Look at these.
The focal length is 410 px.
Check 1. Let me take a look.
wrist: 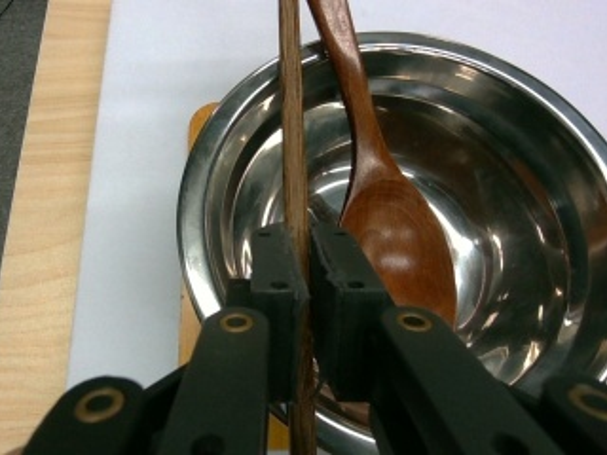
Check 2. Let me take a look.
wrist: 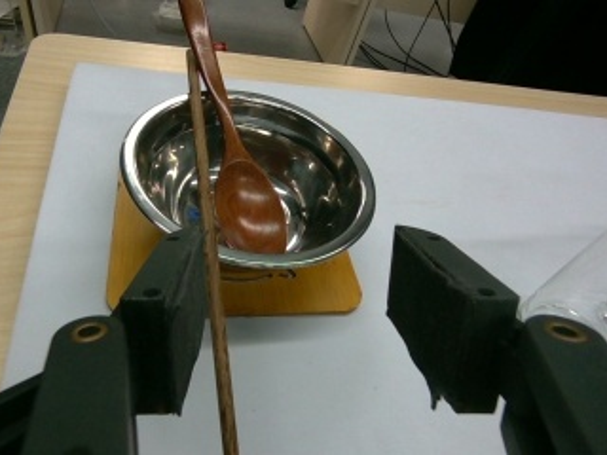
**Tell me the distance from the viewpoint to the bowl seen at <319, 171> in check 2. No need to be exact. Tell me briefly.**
About 260 millimetres from the camera.

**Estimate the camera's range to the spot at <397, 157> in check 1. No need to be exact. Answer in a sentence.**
It's about 166 millimetres away.

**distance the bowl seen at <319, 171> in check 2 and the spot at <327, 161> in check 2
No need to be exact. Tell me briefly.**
Approximately 7 millimetres.

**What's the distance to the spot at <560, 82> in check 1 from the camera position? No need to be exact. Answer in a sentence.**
It's 218 millimetres away.

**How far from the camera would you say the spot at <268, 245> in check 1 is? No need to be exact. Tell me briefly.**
Estimated at 93 millimetres.

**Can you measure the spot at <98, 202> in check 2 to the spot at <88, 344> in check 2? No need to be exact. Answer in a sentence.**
It's about 200 millimetres.

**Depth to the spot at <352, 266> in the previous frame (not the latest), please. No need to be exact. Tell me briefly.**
86 millimetres from the camera.

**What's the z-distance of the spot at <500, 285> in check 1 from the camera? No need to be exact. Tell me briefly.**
Estimated at 151 millimetres.

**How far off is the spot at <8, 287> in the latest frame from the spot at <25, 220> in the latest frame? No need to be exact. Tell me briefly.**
Best guess: 48 millimetres.

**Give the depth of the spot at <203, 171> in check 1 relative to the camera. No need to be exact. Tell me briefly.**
Around 120 millimetres.

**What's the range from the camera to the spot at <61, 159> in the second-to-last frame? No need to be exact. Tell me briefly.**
190 millimetres from the camera.

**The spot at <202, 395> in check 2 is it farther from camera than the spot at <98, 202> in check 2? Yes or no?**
No.

